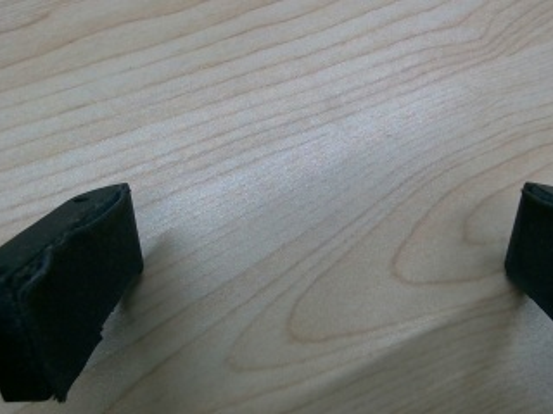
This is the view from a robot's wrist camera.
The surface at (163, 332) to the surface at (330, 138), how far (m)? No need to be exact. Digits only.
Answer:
0.07
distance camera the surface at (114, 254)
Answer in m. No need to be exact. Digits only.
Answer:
0.08
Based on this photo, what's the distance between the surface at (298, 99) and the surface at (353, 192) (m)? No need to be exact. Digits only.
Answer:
0.03
